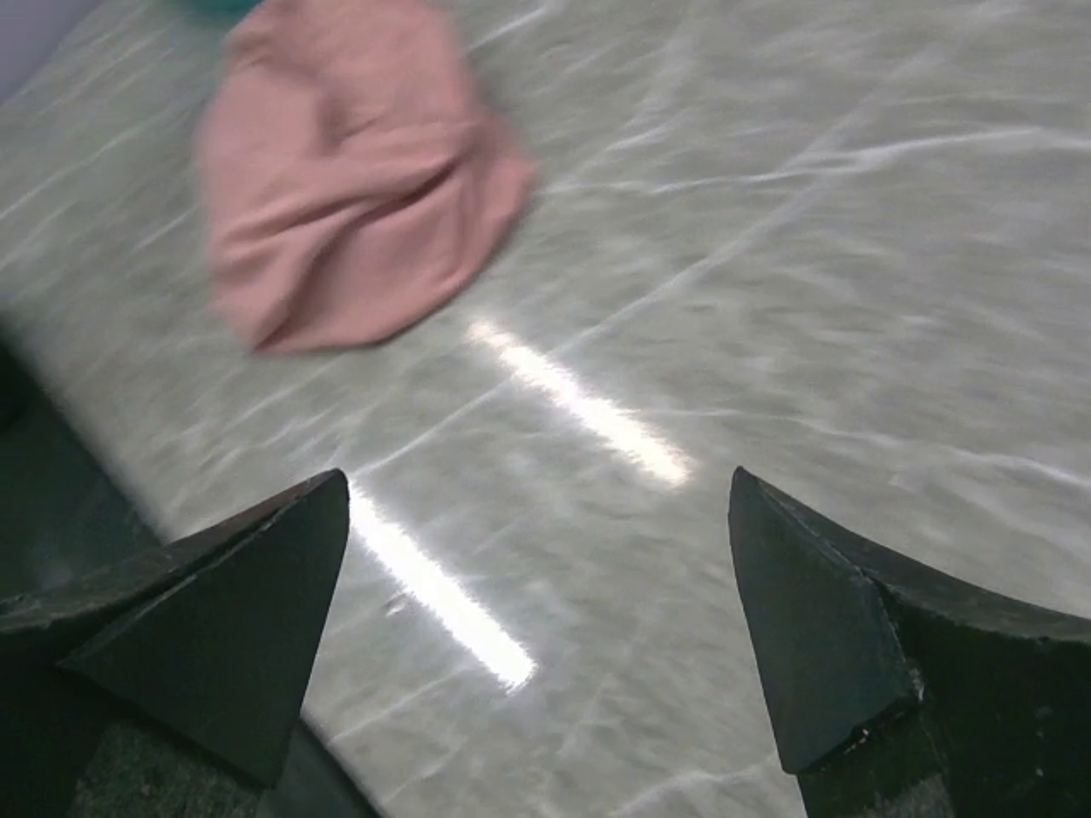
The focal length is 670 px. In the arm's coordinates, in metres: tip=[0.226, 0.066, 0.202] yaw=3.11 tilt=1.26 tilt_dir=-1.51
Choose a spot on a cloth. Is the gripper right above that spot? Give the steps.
Cloth: at (365, 183)
Going straight down, the gripper lands at: (667, 586)
Offset right in the image ~ -0.155 m
Offset up in the image ~ 0.227 m
Image right, in the arm's axes = (cos(yaw), sin(yaw)) = (cos(3.11), sin(3.11)) = (-1.000, 0.032)
Image up, in the arm's axes = (-sin(yaw), cos(yaw)) = (-0.032, -1.000)
Move = offset right * image right + offset up * image up = -0.155 * (-1.000, 0.032) + 0.227 * (-0.032, -1.000) = (0.148, -0.232) m
New position = tip + move = (0.226, 0.066) + (0.148, -0.232) = (0.374, -0.166) m
Distance to move = sqrt(0.148**2 + (-0.232)**2) = 0.275 m
Lined up (within 0.02 m)? 0.275 >= 0.02, so no
